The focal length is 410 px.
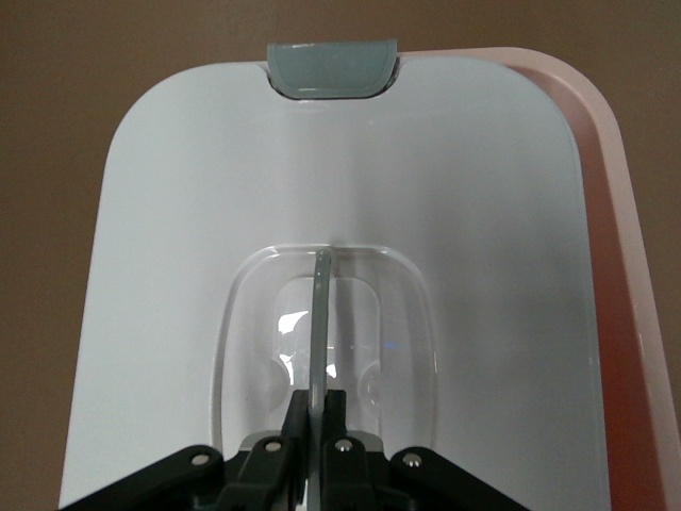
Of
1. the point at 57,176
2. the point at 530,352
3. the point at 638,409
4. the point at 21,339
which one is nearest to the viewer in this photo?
the point at 530,352

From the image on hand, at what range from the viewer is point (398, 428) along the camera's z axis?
0.606 ft

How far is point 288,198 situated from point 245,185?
0.91 inches

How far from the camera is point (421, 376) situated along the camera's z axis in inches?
7.38

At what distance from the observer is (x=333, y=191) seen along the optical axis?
205 mm

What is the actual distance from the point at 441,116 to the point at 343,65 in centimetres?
5.4

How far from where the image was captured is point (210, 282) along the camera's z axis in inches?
7.82

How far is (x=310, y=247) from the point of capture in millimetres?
203

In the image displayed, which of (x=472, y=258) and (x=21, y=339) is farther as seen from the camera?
(x=21, y=339)

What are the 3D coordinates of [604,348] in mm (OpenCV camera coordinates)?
(142, 48, 223)

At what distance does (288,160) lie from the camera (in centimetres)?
20.7

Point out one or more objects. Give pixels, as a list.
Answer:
- thin clear handle (319, 319)

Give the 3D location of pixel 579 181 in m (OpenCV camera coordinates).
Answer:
(0.111, -0.037, 0.192)

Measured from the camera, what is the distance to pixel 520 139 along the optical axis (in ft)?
0.66

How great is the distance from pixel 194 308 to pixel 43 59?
13.95 inches

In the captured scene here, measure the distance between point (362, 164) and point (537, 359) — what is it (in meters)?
0.12

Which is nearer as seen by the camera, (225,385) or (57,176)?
(225,385)

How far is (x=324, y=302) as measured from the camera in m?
0.17
